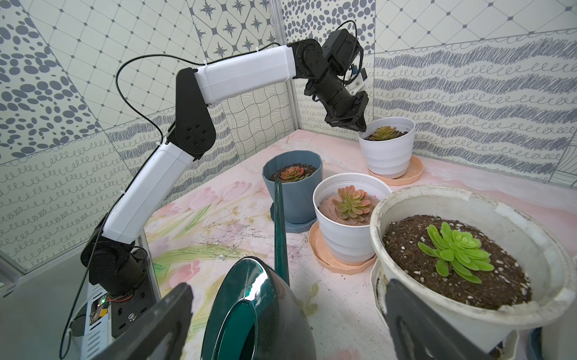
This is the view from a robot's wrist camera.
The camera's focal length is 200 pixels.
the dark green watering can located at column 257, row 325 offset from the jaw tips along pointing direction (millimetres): 50
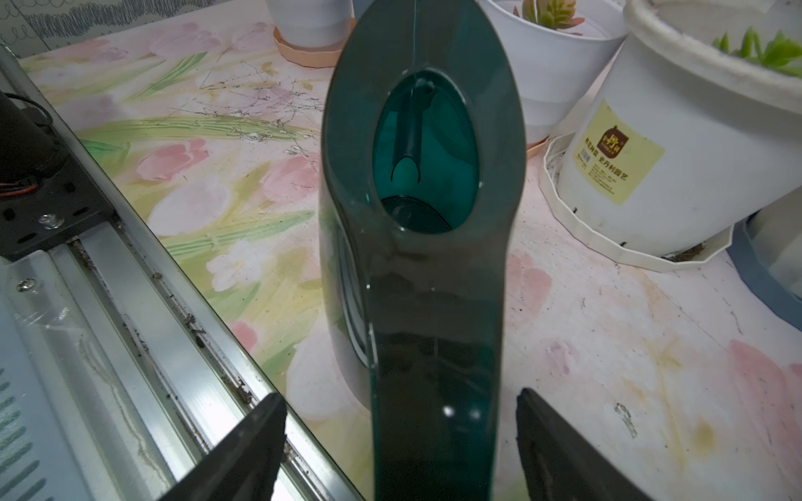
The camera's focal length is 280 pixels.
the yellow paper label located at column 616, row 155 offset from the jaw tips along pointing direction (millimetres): 152
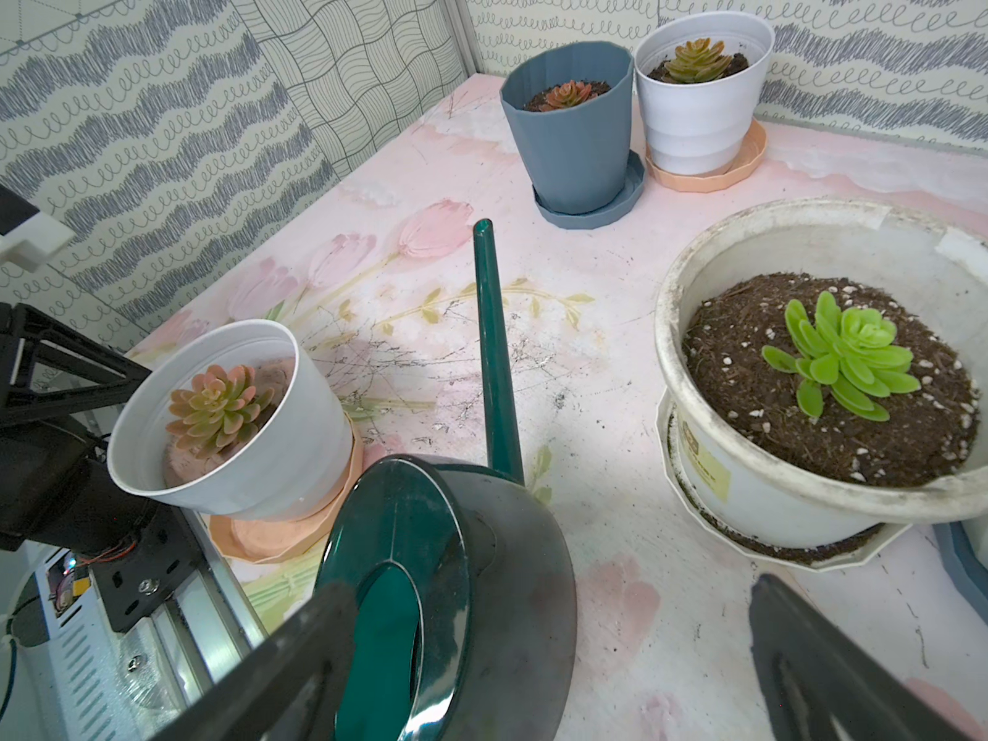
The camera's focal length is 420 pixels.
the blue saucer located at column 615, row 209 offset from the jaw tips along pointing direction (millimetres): 426
